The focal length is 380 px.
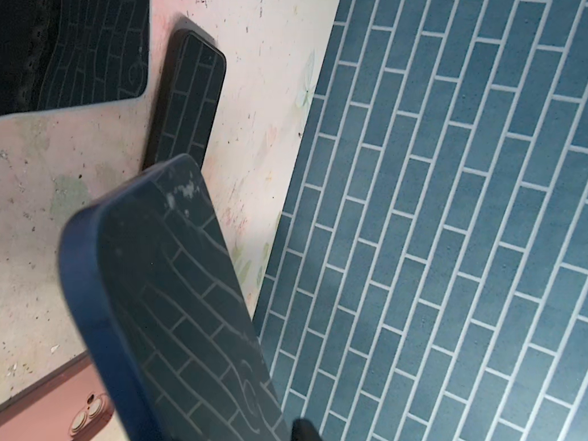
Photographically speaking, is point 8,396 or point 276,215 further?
point 276,215

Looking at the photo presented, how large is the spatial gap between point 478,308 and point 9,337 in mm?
666

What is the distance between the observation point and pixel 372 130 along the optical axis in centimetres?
71.0

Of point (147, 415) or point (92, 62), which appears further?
point (92, 62)

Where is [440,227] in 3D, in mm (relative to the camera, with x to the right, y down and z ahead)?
(237, 12, 690)

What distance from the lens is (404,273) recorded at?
709 millimetres

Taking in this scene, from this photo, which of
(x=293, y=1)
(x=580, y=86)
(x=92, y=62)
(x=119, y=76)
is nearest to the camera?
(x=92, y=62)

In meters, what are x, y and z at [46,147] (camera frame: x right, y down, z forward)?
(-0.140, -0.038, 0.195)

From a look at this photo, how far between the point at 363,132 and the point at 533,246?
30.8cm

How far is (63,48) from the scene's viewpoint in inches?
6.97

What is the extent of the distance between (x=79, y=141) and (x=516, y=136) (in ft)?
2.12

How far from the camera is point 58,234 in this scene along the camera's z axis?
0.22m

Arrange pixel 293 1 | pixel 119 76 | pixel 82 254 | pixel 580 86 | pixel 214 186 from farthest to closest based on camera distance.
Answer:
pixel 580 86 → pixel 293 1 → pixel 214 186 → pixel 119 76 → pixel 82 254

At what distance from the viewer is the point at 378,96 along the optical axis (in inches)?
27.76

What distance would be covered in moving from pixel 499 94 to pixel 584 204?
7.58 inches

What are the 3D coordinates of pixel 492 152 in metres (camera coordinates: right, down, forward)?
(0.305, -0.100, 0.665)

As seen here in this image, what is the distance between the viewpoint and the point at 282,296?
774 millimetres

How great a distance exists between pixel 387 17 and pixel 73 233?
73.9 cm

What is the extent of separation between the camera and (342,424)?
754 mm

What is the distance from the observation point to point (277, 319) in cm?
77.9

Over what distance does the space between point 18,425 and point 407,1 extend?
75.4 centimetres

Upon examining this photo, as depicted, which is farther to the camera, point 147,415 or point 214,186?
point 214,186

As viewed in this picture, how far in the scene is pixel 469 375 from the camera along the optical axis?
690 mm
